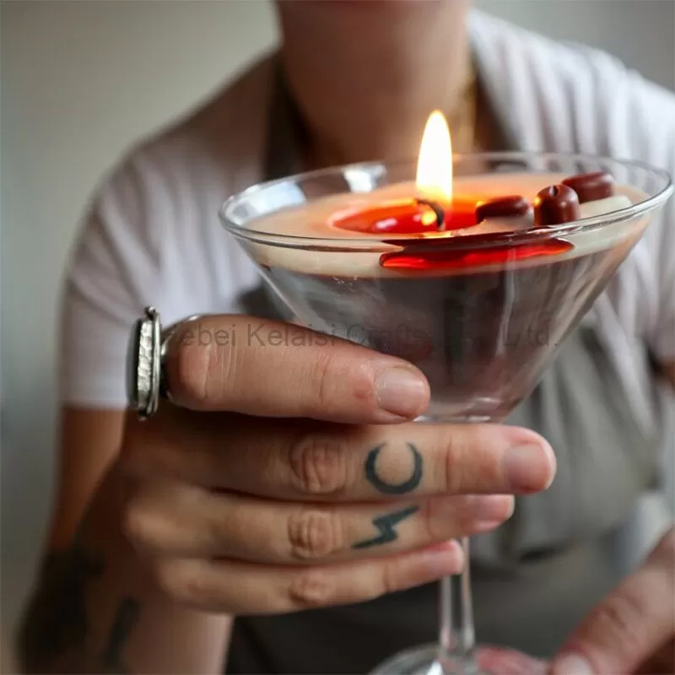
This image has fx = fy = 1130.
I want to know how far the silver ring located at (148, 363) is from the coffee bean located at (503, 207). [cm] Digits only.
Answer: 10
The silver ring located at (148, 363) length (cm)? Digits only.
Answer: 3
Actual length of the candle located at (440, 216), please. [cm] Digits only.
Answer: 9
